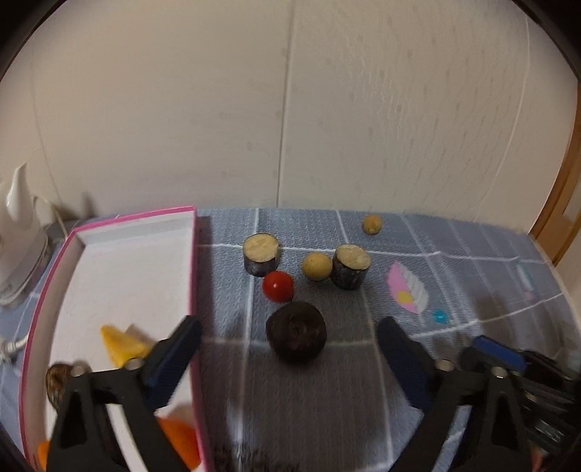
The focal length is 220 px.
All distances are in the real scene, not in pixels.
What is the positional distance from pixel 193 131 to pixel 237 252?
5.96 inches

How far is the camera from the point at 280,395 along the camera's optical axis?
0.132m

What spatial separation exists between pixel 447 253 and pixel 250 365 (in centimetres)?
28.1

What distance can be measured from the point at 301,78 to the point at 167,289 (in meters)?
0.252

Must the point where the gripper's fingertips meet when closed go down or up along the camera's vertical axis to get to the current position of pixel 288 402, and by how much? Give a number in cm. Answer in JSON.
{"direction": "down", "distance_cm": 6.8}

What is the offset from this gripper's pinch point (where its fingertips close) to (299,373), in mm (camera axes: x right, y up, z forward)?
(8, -52, 15)

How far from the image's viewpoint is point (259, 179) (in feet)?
0.880

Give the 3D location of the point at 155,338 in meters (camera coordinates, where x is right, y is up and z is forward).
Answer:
(-0.109, -0.069, 0.148)

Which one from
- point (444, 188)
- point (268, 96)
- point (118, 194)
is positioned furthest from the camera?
point (444, 188)

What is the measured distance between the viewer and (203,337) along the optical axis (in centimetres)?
15.7

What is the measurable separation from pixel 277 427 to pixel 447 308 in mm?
201

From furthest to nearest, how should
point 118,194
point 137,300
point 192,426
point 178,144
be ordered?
point 118,194 → point 178,144 → point 137,300 → point 192,426

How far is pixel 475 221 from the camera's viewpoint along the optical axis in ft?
1.080

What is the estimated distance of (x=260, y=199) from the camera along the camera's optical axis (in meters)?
0.288

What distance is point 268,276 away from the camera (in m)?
0.180

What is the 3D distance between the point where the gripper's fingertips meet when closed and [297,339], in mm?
27

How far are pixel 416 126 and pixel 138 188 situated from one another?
381 mm

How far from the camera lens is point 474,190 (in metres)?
0.282

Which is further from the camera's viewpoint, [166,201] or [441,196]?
[441,196]

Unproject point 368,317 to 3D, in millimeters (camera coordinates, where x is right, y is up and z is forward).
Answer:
(70, -57, 183)

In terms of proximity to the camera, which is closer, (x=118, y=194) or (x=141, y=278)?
(x=141, y=278)

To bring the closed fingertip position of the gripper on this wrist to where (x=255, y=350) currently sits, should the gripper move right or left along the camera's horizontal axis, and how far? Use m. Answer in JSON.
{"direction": "left", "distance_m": 0.025}

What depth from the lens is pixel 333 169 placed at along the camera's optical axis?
0.264m

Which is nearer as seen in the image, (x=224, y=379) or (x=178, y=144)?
(x=224, y=379)

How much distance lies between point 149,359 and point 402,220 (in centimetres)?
33.1

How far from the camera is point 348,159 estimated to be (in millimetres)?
254

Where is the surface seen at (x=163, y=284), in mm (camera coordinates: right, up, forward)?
(-119, -30, 186)
